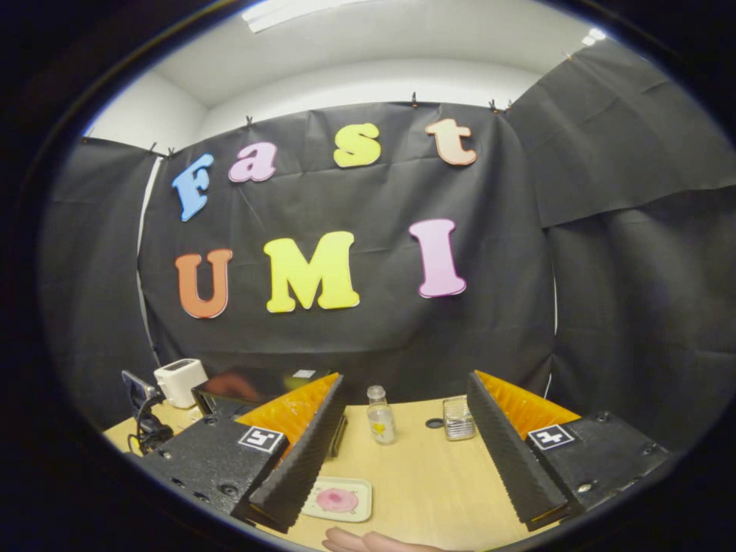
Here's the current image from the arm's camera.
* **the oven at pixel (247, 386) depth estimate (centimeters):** 50.3
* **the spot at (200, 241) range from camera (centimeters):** 89.2
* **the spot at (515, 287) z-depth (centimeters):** 83.1
